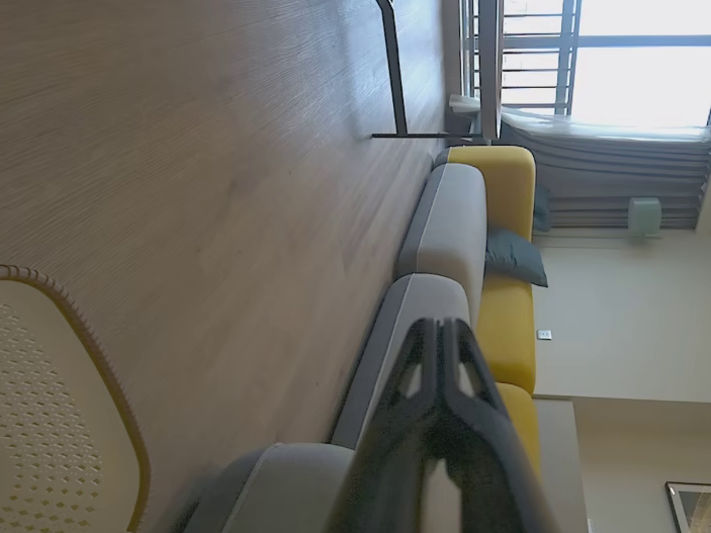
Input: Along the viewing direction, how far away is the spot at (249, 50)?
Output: 100.9 centimetres.
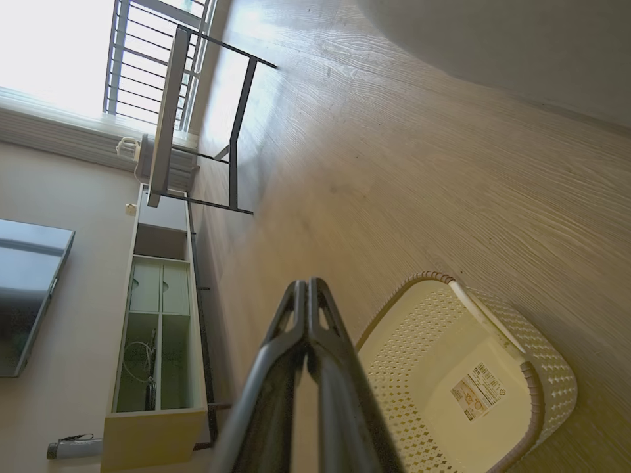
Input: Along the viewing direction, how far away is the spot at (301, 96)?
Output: 128.2 centimetres.
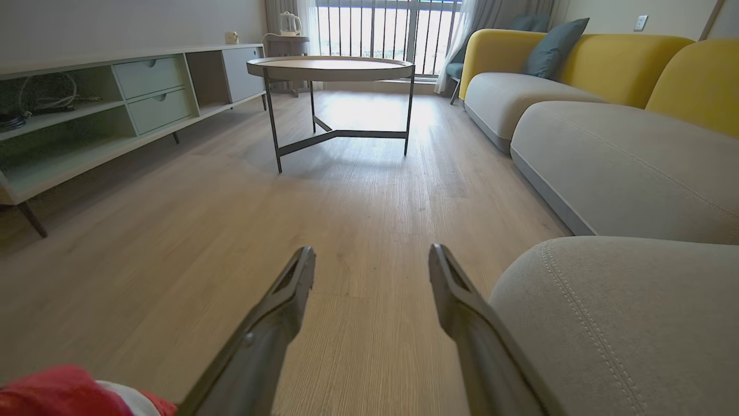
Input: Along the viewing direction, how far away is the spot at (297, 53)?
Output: 290.2 centimetres.
